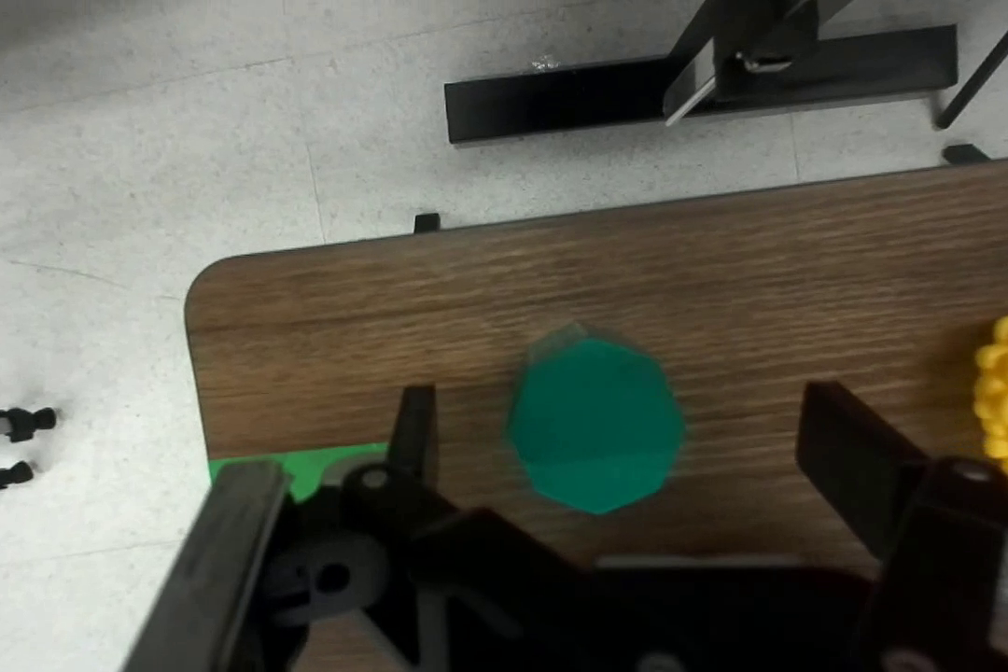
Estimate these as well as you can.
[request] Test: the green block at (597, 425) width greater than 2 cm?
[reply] yep
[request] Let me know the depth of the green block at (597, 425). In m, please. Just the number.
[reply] 0.145
